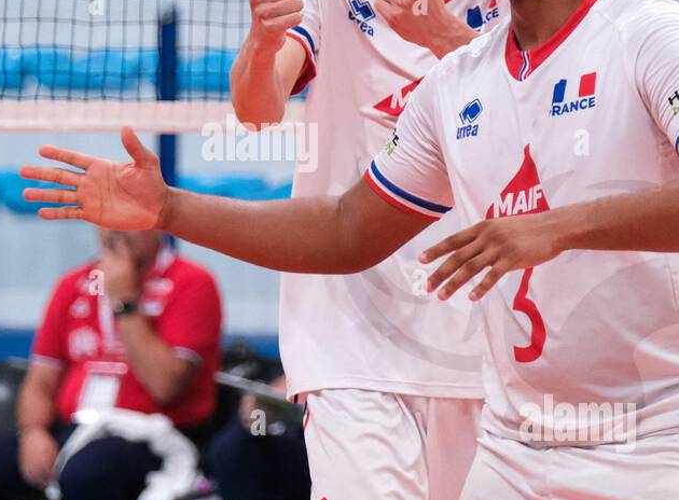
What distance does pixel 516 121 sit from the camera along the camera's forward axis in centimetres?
369

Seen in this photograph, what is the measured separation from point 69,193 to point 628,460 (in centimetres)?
128

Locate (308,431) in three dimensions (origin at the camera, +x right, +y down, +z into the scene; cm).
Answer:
(-8, 47, 449)

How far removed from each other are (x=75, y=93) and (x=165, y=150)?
2.41 m

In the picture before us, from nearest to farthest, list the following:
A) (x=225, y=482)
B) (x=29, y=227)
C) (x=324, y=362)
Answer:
1. (x=324, y=362)
2. (x=225, y=482)
3. (x=29, y=227)

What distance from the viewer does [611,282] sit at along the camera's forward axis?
11.7 feet

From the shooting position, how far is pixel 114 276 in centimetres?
709

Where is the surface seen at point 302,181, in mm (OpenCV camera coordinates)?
(-100, -184, 4626)

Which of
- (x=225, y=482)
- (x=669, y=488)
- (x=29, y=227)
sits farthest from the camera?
(x=29, y=227)

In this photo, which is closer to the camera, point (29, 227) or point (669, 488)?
point (669, 488)

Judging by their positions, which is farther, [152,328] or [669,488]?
[152,328]

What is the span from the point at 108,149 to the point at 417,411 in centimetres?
603

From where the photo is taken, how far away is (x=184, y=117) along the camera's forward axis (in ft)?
19.4

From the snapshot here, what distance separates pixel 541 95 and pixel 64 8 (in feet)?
24.3

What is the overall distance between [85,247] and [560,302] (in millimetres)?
7040

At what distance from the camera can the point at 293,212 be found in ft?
13.0

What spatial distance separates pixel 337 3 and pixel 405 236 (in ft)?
3.00

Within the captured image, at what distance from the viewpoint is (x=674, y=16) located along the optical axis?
3.56 metres

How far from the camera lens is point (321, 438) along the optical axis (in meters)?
4.42

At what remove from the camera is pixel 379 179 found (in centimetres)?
396

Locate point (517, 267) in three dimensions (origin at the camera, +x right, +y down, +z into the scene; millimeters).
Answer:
(319, 32, 3111)

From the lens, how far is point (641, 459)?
11.5ft

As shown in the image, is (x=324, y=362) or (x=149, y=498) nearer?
(x=324, y=362)
